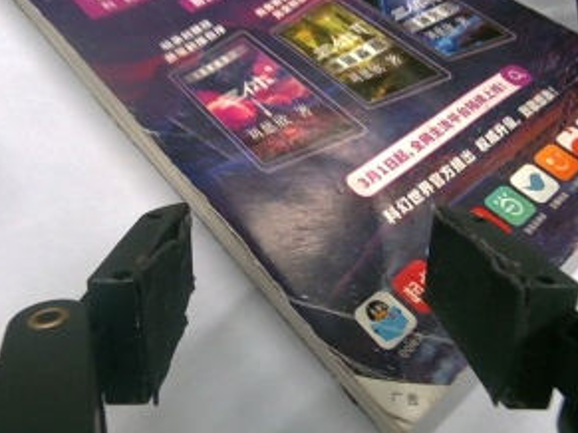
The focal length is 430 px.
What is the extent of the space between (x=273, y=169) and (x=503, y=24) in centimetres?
13.5

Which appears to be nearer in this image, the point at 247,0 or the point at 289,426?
the point at 289,426

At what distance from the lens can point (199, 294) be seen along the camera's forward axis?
120mm

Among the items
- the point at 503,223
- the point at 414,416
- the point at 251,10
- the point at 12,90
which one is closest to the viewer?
the point at 414,416

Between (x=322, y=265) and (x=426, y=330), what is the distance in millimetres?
32

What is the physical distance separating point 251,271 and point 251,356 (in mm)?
24

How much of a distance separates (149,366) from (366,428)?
2.41 inches

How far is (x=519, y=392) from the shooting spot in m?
0.07

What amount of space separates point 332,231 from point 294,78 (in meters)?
0.07

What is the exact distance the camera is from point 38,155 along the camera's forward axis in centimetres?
14.2

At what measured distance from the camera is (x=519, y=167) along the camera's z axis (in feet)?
0.49

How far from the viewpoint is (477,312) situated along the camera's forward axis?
0.08m

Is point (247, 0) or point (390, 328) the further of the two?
point (247, 0)

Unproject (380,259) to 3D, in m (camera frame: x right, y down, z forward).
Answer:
(0.026, 0.012, 0.124)

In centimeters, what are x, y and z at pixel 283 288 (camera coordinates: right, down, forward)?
(-0.2, 1.9, 11.6)

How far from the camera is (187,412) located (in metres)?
0.10

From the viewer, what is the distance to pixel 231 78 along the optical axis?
0.16 meters

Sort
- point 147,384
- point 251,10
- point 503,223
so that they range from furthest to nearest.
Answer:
point 251,10 → point 503,223 → point 147,384

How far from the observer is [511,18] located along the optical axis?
198 millimetres

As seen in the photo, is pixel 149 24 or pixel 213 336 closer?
pixel 213 336

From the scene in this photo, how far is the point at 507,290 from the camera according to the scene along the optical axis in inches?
2.78

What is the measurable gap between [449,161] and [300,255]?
2.50 inches

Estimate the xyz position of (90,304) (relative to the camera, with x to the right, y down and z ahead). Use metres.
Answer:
(-0.031, 0.014, 0.066)
